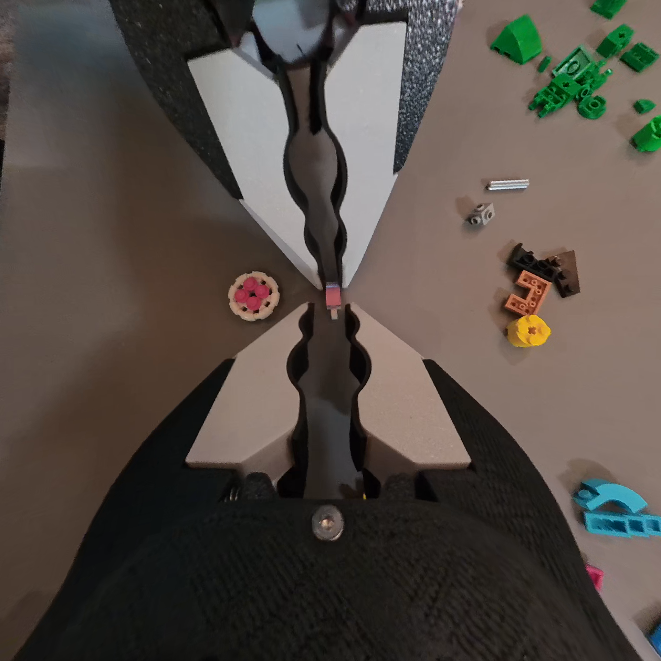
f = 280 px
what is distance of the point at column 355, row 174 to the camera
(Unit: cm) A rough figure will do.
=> 11 cm
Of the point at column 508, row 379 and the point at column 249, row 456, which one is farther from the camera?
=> the point at column 508, row 379
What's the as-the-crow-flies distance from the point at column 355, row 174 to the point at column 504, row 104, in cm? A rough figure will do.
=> 16 cm
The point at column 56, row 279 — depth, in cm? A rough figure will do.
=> 17 cm
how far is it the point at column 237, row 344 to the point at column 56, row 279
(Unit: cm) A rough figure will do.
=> 12 cm
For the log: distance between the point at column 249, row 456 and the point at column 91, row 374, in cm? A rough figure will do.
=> 15 cm
